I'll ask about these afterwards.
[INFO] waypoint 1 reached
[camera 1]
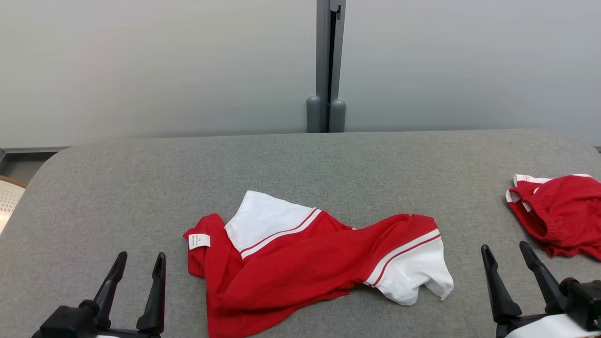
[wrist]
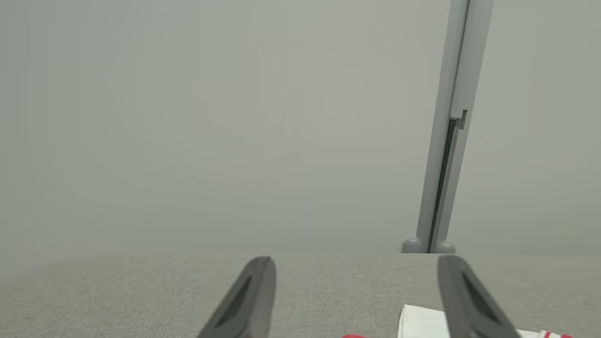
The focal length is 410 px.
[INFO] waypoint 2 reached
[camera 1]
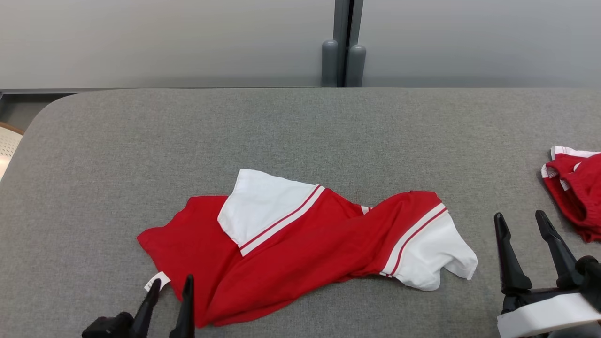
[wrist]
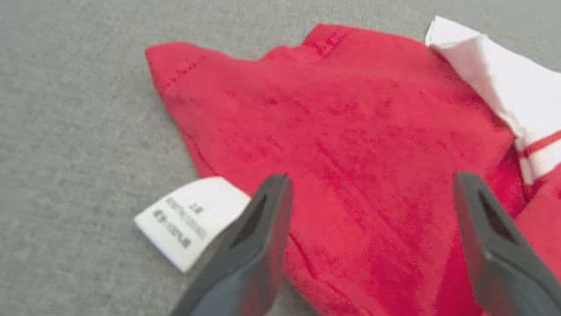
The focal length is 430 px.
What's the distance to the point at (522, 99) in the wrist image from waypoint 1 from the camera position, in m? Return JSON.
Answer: {"value_m": 0.714}
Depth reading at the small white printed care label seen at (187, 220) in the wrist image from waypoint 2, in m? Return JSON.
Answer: {"value_m": 0.139}
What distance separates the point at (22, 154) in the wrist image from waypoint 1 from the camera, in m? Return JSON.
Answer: {"value_m": 0.798}
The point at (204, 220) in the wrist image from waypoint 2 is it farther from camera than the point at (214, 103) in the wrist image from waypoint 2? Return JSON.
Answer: {"value": false}
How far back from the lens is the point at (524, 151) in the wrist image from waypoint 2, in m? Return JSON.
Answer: {"value_m": 0.151}
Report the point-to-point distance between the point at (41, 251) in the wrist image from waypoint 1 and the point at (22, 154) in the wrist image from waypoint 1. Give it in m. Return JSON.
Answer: {"value_m": 0.195}
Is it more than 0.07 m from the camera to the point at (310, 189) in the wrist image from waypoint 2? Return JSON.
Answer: {"value": true}
